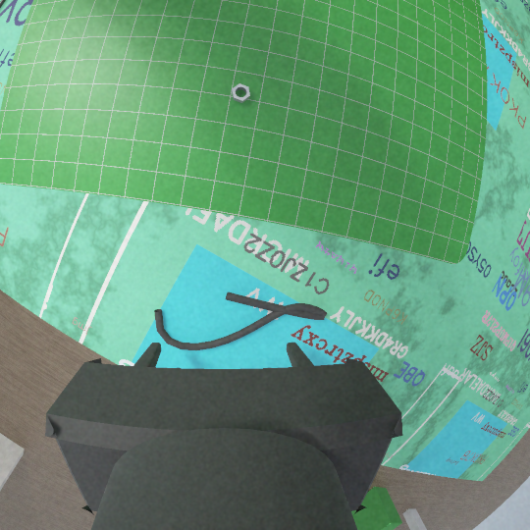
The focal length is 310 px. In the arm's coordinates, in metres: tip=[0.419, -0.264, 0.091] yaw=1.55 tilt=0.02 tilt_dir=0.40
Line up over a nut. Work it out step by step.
Nut: pixel (242, 88)
Where the gripper would land: (223, 325)
Offset right in the picture ≈ 0.012 m
Offset up in the picture ≈ 0.146 m
Picture right, in the arm's axes = (cos(yaw), sin(yaw)) = (cos(1.55), sin(1.55)) = (0.021, 1.000)
Picture up, in the arm's axes = (-sin(yaw), cos(yaw)) = (-1.000, 0.021)
Move = offset right × picture right + offset up × picture up = 0.012 × (0.021, 1.000) + 0.146 × (-1.000, 0.021) = (-0.146, 0.015) m
New position = tip + move = (0.419, -0.264) + (-0.146, 0.015) = (0.273, -0.249) m
Distance to move = √((-0.146)² + 0.015²) = 0.147 m
Lined up before the move (within 0.02 m)? 0.147 ≥ 0.02, so no
